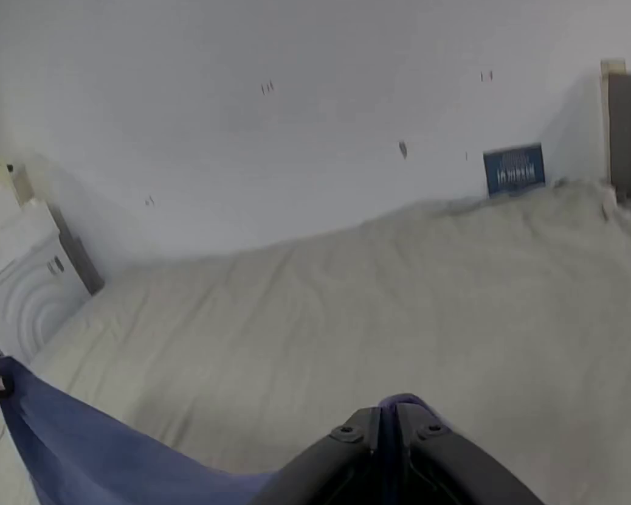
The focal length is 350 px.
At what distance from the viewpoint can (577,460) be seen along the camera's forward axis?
9.59 inches

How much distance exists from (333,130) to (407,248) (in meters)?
0.437

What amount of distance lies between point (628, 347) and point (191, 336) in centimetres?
84.9

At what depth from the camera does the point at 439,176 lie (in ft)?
3.127

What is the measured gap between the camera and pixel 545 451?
0.273m

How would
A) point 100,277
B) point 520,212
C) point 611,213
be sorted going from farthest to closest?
point 100,277
point 520,212
point 611,213

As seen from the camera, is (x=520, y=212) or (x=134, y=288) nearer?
(x=520, y=212)

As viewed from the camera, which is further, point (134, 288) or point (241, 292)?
point (134, 288)

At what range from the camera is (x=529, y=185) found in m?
0.871

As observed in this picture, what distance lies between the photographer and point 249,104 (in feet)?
3.308

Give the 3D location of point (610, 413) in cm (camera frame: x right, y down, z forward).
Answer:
(32.0, 18.6, 25.9)

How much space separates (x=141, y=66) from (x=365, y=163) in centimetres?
87.2

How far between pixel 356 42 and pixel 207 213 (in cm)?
77.0

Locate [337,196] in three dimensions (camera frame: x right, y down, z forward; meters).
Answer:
(0.067, -0.174, 1.076)

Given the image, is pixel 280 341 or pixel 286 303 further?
pixel 286 303

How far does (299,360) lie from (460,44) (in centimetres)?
85.9

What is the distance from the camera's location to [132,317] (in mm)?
1020

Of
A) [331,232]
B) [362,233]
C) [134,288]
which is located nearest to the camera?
[362,233]

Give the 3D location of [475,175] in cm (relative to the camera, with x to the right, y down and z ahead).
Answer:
(45.9, -23.1, 91.7)

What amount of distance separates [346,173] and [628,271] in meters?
0.800

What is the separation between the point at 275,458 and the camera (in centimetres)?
42.3

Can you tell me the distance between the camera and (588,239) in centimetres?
51.2

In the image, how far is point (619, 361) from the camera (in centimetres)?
29.8
